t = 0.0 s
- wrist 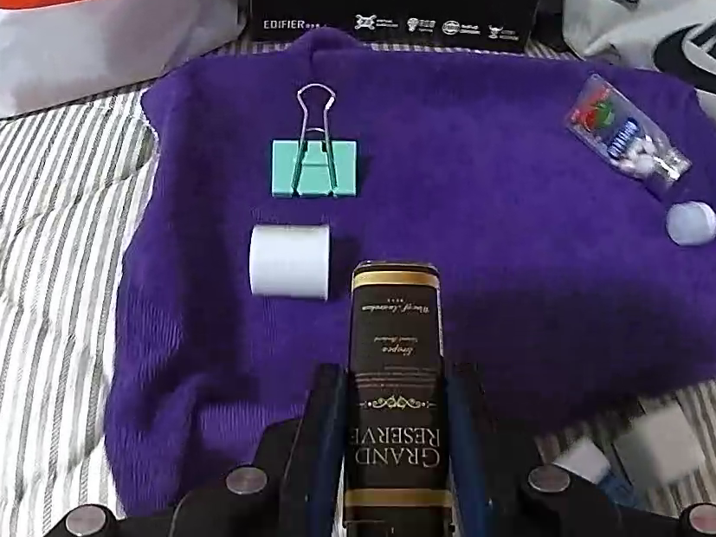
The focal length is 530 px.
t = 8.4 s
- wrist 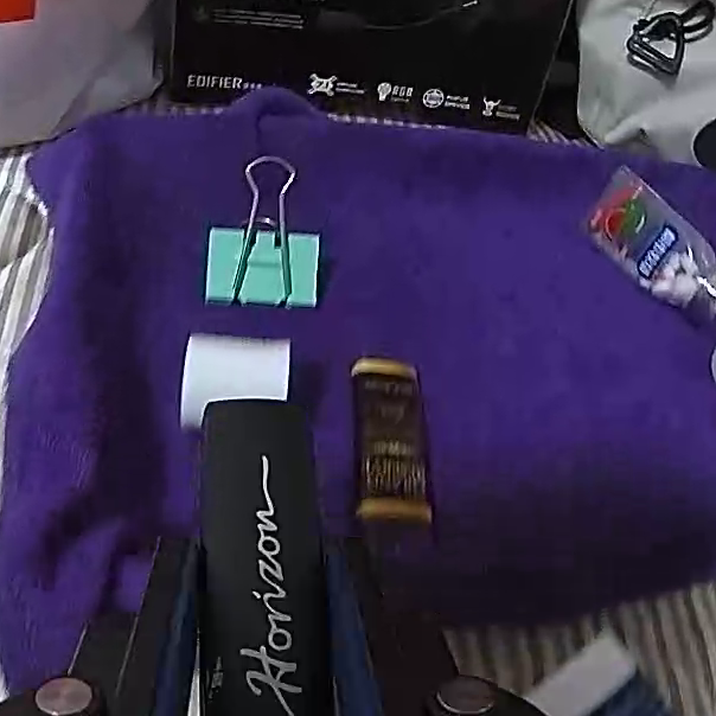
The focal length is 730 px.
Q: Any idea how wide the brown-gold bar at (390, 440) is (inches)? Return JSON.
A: {"answer_in": 0.9}
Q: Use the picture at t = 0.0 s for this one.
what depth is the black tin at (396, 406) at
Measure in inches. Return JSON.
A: {"answer_in": 4.4}
